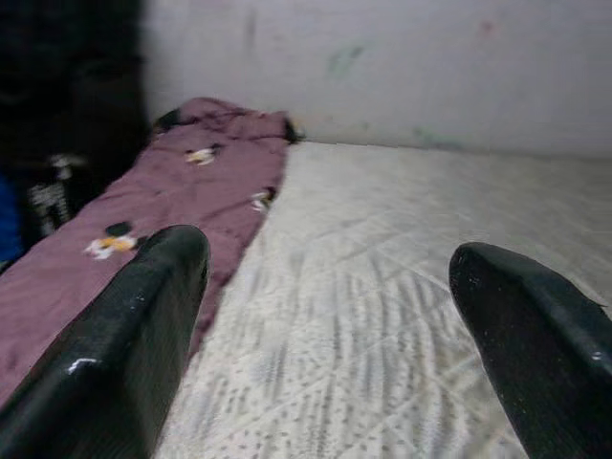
farther item, the surface at (x=305, y=164) vs the surface at (x=348, y=425): surface at (x=305, y=164)
the surface at (x=425, y=312) depth from viewpoint (cm): 64.5
more distant: the surface at (x=472, y=178) or the surface at (x=550, y=254): surface at (x=472, y=178)
